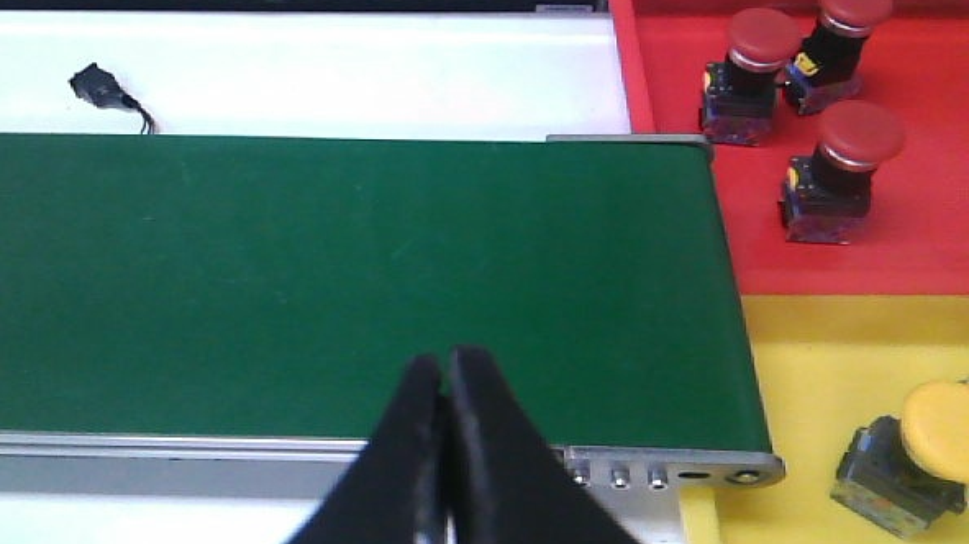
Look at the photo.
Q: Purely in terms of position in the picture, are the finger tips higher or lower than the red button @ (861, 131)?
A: lower
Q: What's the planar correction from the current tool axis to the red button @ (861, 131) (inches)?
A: 7.5 in right; 1.4 in down
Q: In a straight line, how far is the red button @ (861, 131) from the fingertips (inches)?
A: 13.1 in
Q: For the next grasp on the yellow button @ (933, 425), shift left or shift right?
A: right
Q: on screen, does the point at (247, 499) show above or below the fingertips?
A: below
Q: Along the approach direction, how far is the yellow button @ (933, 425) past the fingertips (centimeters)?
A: 14.8 cm
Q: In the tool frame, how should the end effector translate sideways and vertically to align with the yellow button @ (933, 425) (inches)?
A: 6.8 in right; 4.3 in down
